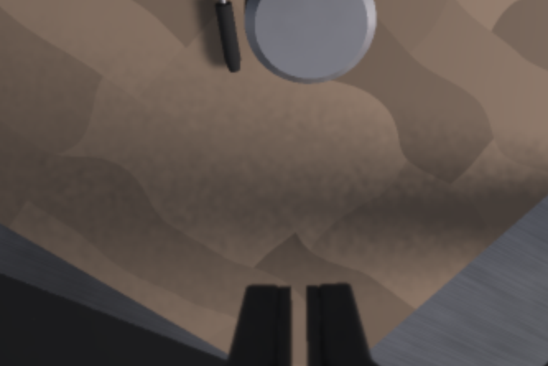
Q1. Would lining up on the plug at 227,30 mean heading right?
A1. No

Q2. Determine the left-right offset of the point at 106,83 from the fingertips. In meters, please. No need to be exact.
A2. Left 0.11 m

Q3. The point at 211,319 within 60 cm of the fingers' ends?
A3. Yes

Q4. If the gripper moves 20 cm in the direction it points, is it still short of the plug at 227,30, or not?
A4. Yes

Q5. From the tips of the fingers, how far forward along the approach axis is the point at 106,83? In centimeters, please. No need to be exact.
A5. About 30 cm

